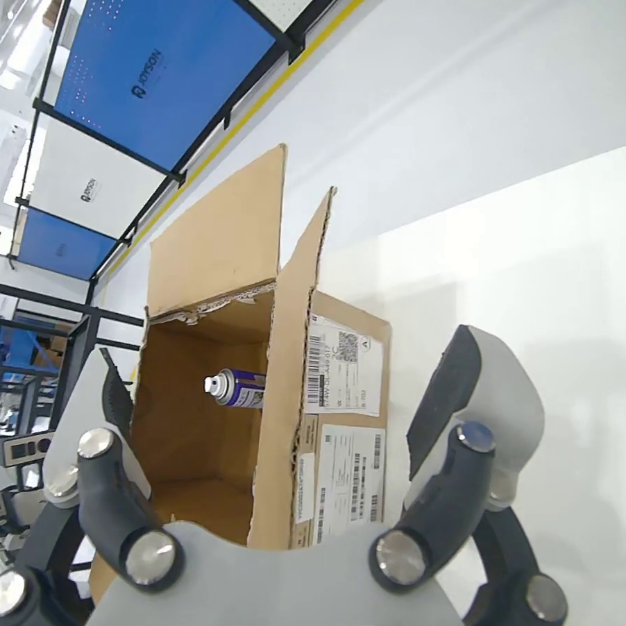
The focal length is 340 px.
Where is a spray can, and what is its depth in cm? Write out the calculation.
Location: (232, 386)
Endpoints: (232, 406), (236, 369)
Size in the image = √((236 − 232)² + (406 − 369)²) = 37 px
Real size ≈ 4.2 cm
Distance from the camera = focal length × real size / size in the image = 340 × 4.2 / 37 = 38.6 cm
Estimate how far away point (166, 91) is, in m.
2.15
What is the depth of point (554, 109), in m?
0.81
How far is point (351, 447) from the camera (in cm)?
30.4
